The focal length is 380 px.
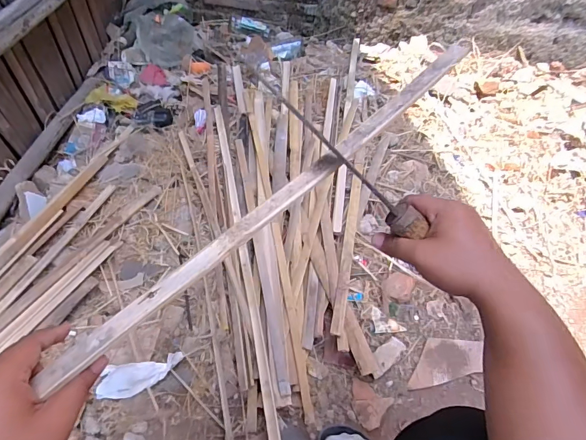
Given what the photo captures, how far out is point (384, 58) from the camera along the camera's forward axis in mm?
1363

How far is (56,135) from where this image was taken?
3.352ft

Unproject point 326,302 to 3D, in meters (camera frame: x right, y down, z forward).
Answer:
(0.069, 0.174, 0.816)

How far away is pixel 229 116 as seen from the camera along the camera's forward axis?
1134 mm

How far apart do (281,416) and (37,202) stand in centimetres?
74.2

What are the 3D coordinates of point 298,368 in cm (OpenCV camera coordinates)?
(0.9, 28.3, 73.2)

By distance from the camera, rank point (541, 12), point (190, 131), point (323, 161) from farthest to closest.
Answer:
point (541, 12) > point (190, 131) > point (323, 161)

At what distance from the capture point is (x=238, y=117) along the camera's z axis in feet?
3.620

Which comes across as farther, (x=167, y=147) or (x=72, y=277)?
(x=167, y=147)

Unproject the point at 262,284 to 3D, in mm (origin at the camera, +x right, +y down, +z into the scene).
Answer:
(-64, 134, 803)

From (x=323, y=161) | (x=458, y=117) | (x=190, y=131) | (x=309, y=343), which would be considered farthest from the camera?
(x=458, y=117)

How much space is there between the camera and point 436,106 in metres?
1.222

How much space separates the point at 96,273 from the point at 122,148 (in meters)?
0.395

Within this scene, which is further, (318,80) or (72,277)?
(318,80)

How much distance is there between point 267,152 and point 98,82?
0.596 meters

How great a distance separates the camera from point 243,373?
2.368ft

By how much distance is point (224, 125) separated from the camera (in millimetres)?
1088

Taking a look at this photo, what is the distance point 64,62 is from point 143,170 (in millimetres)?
427

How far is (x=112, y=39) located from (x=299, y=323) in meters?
1.124

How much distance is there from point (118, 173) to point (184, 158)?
0.177m

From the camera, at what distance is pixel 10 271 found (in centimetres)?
76.5

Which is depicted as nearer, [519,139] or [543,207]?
[543,207]

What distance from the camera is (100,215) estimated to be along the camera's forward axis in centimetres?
90.4
